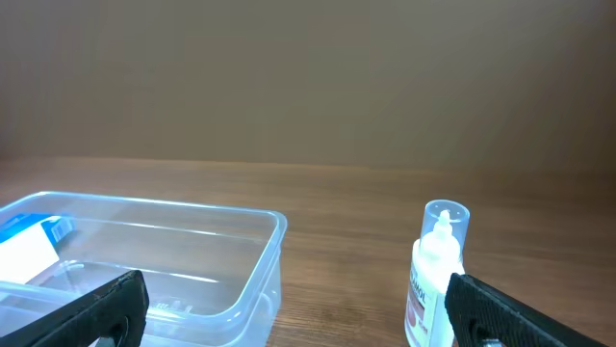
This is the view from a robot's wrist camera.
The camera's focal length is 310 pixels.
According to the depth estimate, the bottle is 22.3 cm from the camera.
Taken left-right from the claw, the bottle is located 9.6 cm right.
